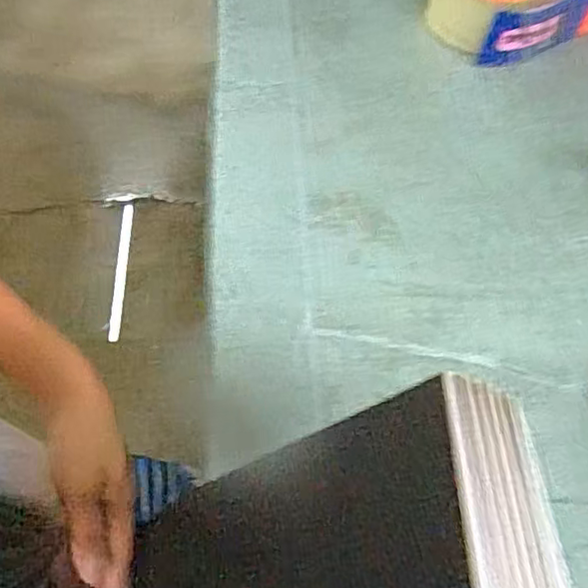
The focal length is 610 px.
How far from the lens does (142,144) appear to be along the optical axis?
1.689 metres

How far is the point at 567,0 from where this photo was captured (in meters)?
0.538

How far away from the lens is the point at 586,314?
42.6cm

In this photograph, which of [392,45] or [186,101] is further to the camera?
[186,101]

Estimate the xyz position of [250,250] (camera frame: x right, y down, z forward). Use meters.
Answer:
(-0.032, -0.033, 0.424)

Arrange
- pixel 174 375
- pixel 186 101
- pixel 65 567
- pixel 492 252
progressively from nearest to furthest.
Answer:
1. pixel 65 567
2. pixel 492 252
3. pixel 174 375
4. pixel 186 101

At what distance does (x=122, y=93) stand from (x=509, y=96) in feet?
4.979

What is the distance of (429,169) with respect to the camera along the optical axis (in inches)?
18.88

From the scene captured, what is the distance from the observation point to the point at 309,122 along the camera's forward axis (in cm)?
49.5

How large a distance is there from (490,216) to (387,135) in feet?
0.341

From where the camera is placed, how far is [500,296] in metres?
0.428

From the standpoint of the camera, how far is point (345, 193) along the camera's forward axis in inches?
18.12

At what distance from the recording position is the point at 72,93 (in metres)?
1.741

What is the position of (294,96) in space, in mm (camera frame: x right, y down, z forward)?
(0, -173, 509)

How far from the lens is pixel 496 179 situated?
0.480m

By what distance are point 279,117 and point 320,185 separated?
0.080 metres

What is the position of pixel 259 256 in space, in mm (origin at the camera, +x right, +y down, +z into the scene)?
(-25, -29, 422)

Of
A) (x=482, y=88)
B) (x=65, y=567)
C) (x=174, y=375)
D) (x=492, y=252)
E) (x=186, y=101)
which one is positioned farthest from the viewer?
(x=186, y=101)

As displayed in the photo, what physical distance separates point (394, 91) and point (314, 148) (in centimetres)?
10.0

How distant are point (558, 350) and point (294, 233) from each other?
0.184m

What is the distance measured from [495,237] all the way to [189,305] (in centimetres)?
102.6

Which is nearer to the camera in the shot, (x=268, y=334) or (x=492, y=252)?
(x=268, y=334)

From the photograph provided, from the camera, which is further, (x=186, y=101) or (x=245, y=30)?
(x=186, y=101)
